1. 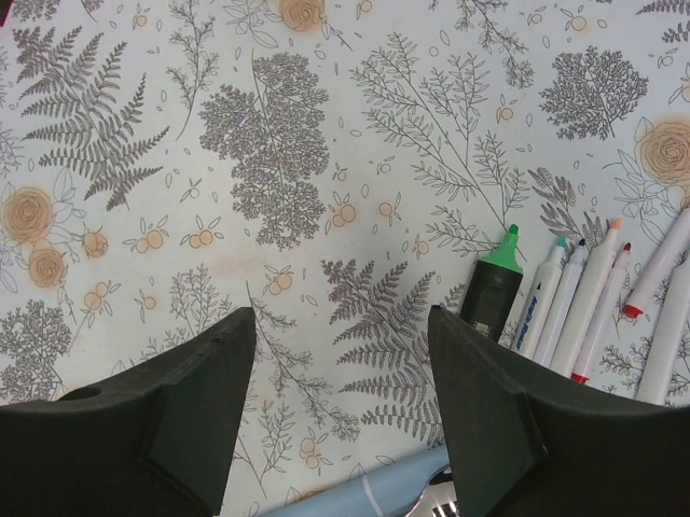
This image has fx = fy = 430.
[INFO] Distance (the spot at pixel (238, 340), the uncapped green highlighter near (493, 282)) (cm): 16.6
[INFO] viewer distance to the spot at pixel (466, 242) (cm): 26.2
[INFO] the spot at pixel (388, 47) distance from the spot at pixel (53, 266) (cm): 27.2
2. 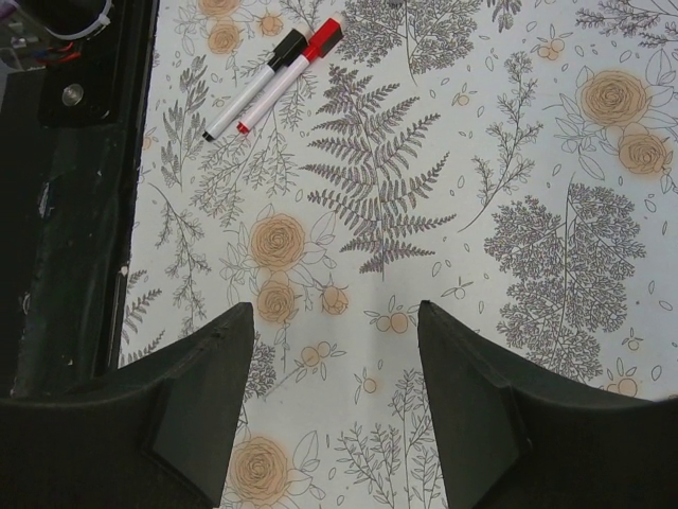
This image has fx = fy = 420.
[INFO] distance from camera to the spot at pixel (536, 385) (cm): 7.6
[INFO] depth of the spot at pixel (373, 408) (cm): 25.4
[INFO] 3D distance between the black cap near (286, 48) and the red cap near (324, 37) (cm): 2.9
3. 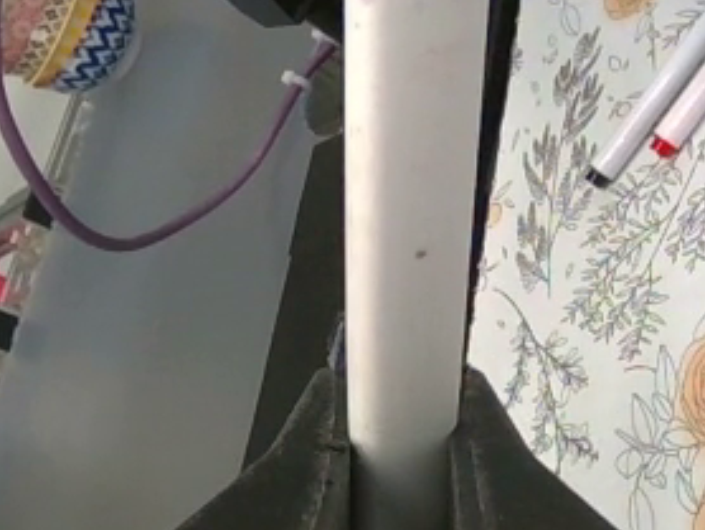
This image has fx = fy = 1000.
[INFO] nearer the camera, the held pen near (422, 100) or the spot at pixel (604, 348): held pen near (422, 100)
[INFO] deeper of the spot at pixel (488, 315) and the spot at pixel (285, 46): spot at pixel (285, 46)
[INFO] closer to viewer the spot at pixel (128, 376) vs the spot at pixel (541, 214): spot at pixel (541, 214)
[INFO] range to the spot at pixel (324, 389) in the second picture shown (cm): 26.1
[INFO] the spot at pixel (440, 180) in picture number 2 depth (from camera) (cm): 27.3
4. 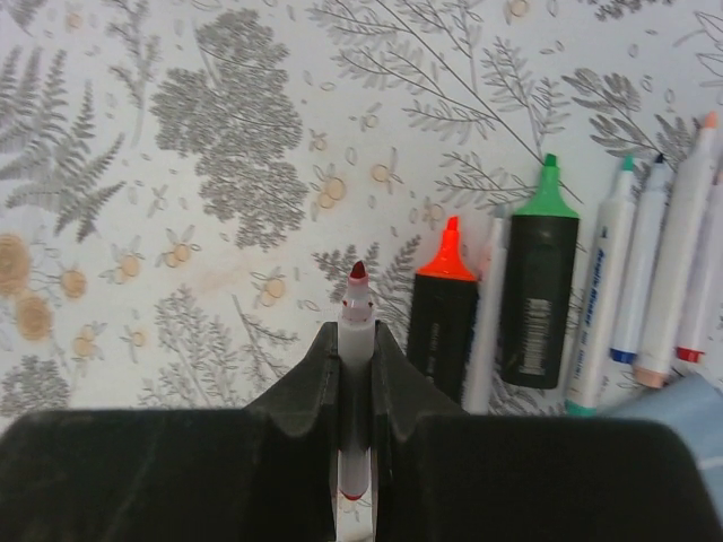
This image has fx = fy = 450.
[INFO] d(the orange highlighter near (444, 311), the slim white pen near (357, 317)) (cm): 9.0
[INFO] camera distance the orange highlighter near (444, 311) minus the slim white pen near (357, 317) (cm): 8.2
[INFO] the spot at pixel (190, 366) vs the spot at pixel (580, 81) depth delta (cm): 5.3
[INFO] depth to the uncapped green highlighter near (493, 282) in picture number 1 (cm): 24.4
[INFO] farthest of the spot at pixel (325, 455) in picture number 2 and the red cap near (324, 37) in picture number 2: red cap near (324, 37) in picture number 2
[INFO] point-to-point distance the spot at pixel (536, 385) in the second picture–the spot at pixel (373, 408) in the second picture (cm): 19.1
